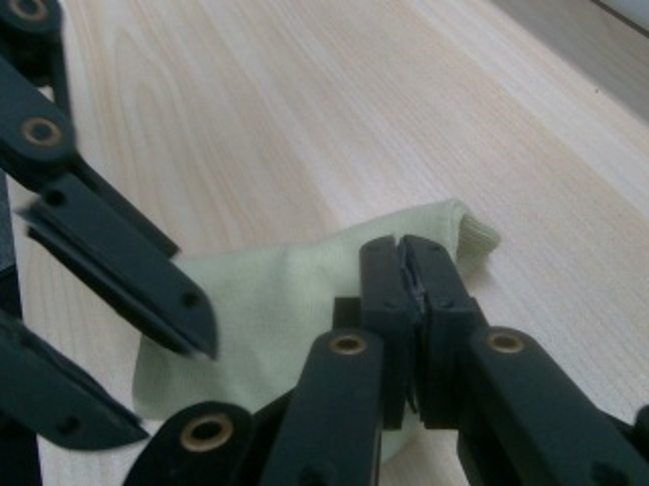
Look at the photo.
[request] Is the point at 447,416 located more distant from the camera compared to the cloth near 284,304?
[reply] nope
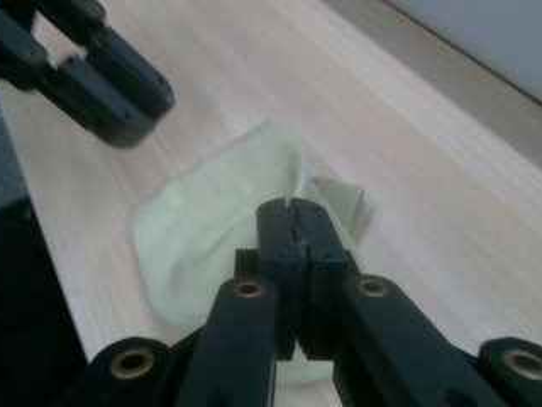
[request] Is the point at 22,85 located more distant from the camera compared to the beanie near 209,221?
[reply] nope
